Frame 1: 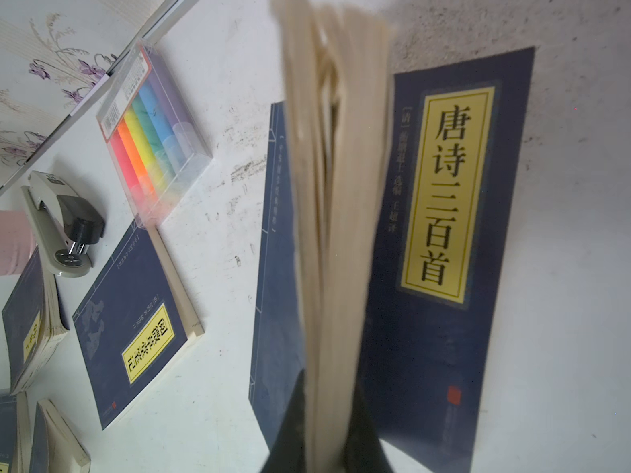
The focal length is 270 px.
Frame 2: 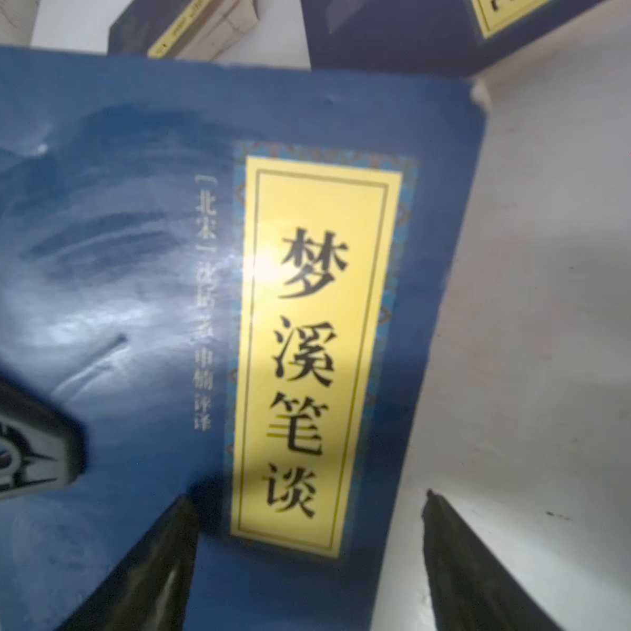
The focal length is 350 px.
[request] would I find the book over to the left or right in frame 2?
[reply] left
